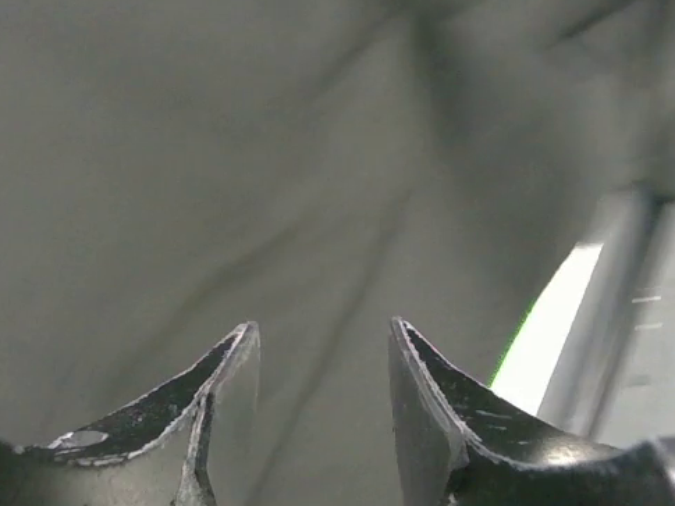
Looking at this photo, what's the depth of the surface at 622,243?
12.0 inches.
Taking depth into account, what's the distance between the surface at 142,235 and the surface at 631,327?
10.4 inches.
How much distance separates the camera from the surface at 255,32?
10.8 inches.
What's the depth to the surface at 408,86?
11.2 inches.
I want to know how far the surface at 631,327 is from the camera.
11.8 inches.
How far does the camera sit from the surface at 74,239?
10.1 inches.
please estimate depth for the surface at 54,223
10.1 inches.
